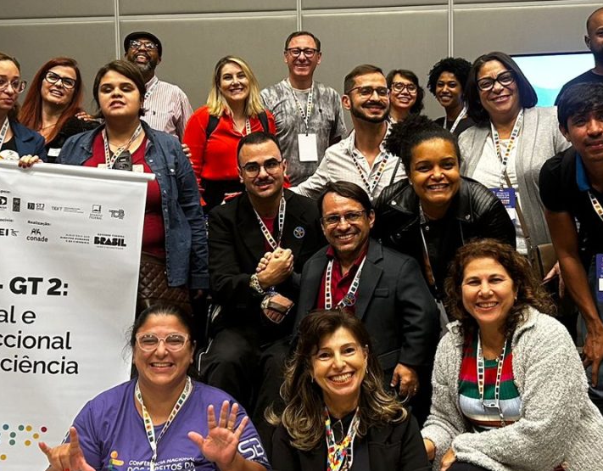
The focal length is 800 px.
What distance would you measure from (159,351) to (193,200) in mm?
1208

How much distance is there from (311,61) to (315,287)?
2.01m

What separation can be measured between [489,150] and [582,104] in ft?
2.55

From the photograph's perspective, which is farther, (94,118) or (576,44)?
(576,44)

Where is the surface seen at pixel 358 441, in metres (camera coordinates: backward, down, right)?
(-2.33, 0.59, 0.16)

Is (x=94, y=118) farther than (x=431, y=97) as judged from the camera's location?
No

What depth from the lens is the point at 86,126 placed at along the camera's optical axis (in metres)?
4.01

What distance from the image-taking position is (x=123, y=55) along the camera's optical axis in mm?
6419

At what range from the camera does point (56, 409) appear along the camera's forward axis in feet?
10.0

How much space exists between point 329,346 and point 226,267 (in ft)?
3.48

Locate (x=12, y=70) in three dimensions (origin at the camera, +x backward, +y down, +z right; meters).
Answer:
(-3.42, -0.70, -1.23)

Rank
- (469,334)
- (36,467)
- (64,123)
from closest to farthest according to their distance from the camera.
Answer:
(469,334), (36,467), (64,123)

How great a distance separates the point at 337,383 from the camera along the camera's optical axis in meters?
2.31

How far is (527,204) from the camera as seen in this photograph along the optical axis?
3.40m

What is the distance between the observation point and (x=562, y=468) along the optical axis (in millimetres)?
2423

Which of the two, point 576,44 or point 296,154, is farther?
point 576,44

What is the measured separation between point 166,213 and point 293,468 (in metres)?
1.33

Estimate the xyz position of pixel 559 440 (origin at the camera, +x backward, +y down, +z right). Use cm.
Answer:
(-236, 60, 75)

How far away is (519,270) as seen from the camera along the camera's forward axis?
2510 millimetres

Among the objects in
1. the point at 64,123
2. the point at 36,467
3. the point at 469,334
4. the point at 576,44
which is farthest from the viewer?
the point at 576,44

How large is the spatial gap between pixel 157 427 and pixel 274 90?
9.00 feet

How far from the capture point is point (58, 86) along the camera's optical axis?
400cm

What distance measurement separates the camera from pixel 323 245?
340cm
